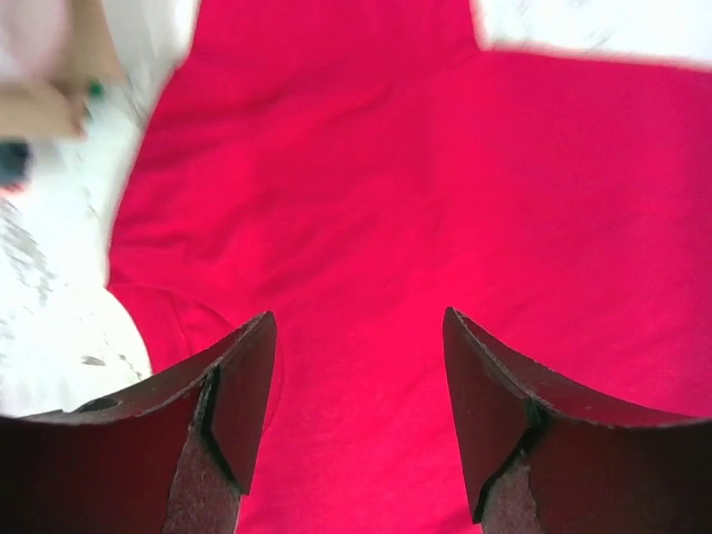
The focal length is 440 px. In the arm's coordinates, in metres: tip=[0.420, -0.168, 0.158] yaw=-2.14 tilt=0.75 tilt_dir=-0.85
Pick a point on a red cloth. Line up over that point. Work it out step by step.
Red cloth: at (354, 172)
Spot straight below the gripper: (303, 260)
Gap right in the picture: about 0.036 m
Gap up in the picture: about 0.059 m
Picture right, in the arm's axes = (cos(yaw), sin(yaw)) = (cos(-2.14), sin(-2.14)) = (-0.539, -0.842)
Picture up, in the arm's axes = (-sin(yaw), cos(yaw)) = (0.842, -0.539)
Move = gap right * picture right + gap up * picture up = 0.036 * (-0.539, -0.842) + 0.059 * (0.842, -0.539) = (0.030, -0.062) m
Goal = tip + move = (0.420, -0.168) + (0.030, -0.062) = (0.450, -0.230) m
Distance to move = sqrt(0.030^2 + (-0.062)^2) = 0.069 m
Lined up before the move (within 0.02 m)? 0.069 >= 0.02, so no
